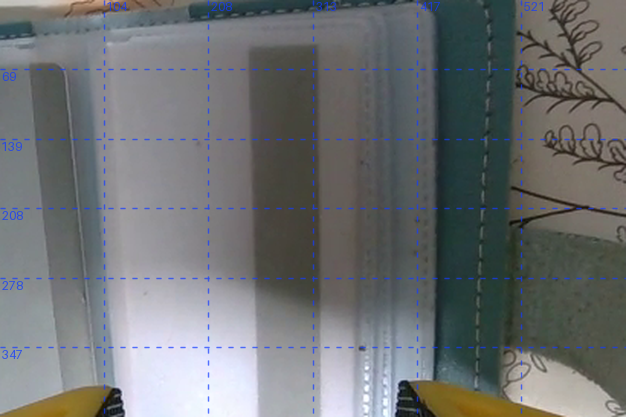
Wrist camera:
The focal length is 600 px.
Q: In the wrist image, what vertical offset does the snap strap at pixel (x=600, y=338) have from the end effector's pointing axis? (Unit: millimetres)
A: 11 up
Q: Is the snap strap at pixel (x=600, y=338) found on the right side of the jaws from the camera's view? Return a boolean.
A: True
